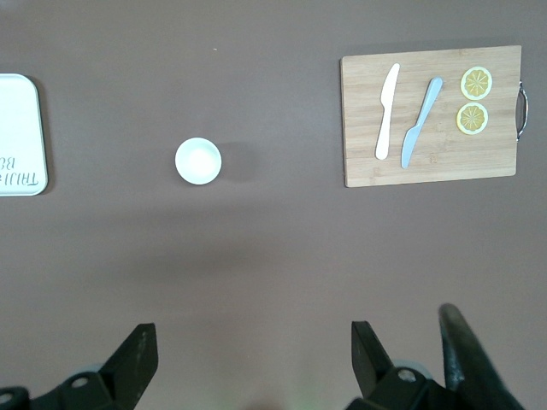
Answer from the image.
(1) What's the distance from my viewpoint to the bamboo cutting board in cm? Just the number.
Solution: 61.5
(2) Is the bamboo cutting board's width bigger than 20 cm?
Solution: yes
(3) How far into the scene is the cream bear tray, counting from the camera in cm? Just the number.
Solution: 61.1
